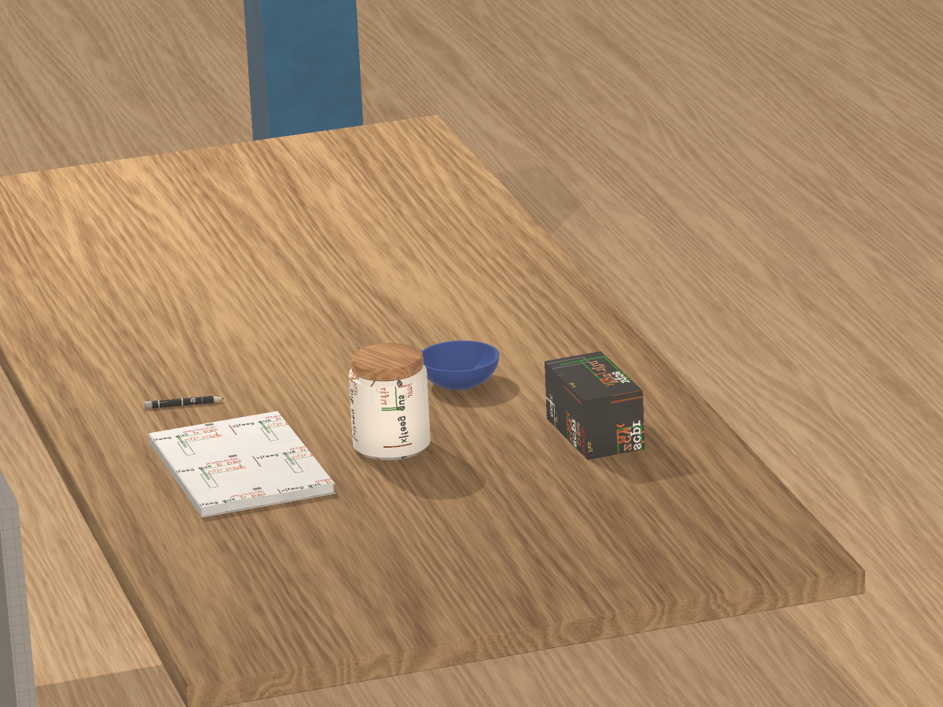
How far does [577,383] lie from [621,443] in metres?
0.08

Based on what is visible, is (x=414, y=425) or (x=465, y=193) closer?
(x=414, y=425)

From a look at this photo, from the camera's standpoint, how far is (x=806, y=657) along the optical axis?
238.96 inches

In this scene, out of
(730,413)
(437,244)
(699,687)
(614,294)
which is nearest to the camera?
(437,244)

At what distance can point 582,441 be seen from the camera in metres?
4.81

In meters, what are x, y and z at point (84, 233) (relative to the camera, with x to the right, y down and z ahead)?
(-0.503, -0.156, 5.556)

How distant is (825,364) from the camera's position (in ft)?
23.18

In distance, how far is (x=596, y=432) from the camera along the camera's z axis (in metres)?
4.80

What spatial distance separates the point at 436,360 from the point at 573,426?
279mm

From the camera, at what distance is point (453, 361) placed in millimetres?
5060

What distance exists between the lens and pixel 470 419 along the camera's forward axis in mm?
4929

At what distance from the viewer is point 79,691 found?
19.926 ft

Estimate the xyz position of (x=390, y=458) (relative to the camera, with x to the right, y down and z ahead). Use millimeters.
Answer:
(-91, 119, 4826)

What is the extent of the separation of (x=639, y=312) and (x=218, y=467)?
258.6cm

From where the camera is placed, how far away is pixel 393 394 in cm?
479.5

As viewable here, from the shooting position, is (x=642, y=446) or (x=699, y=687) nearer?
(x=642, y=446)

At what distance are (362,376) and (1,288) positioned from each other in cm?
75.7

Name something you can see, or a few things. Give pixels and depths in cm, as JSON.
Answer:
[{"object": "jar", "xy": [389, 401], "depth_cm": 479.8}, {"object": "box", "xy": [594, 404], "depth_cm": 478.6}]
